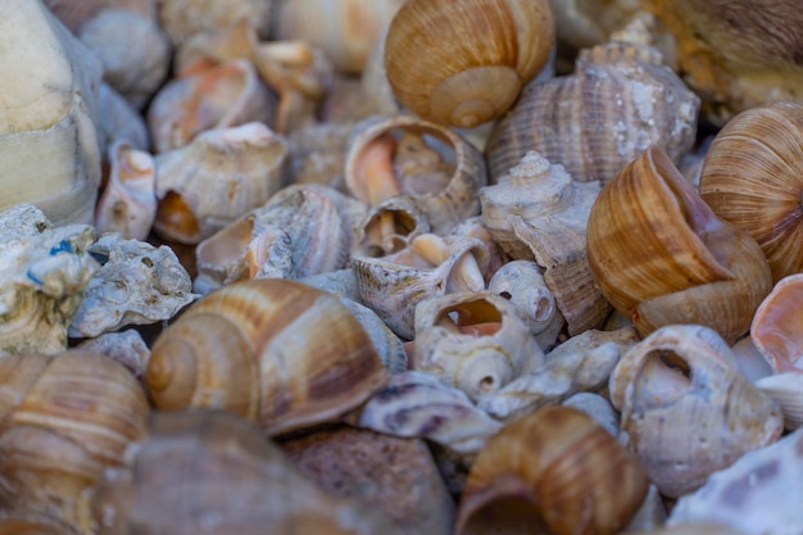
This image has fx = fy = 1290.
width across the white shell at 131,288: 0.8 inches
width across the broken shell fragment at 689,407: 1.0 inches
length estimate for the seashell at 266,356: 1.6 inches
